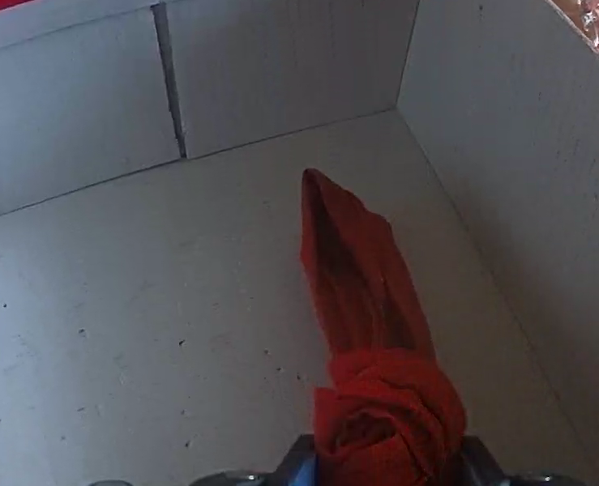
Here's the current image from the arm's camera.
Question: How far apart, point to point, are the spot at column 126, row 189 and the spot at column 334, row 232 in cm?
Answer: 9.8 cm.

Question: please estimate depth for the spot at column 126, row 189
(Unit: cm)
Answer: 24.4 cm.

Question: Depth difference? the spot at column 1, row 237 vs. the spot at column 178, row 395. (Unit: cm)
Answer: 3.5 cm.

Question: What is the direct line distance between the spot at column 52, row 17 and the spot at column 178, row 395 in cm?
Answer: 13.1 cm.

